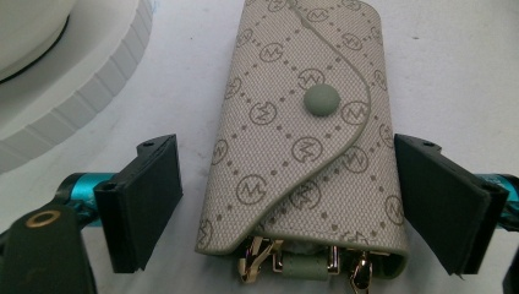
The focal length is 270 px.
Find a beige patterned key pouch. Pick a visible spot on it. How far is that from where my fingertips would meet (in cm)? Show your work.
Where the fingertips would meet: at (282, 164), depth: about 11.4 cm
Beige patterned key pouch: at (304, 202), depth: about 7.0 cm
Forward = object depth - fingertip depth = 7.0 - 11.4 = -4.4 cm
Right of the fingertips: about 0.2 cm
Down from the fingertips: about 0.7 cm
Total distance = sqrt(forward^2 + right^2 + down^2) = sqrt((-4.4)^2 + 0.2^2 + 0.7^2) = 4.5 cm
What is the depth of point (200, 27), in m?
0.139
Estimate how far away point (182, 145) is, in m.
0.109
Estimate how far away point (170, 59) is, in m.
0.129
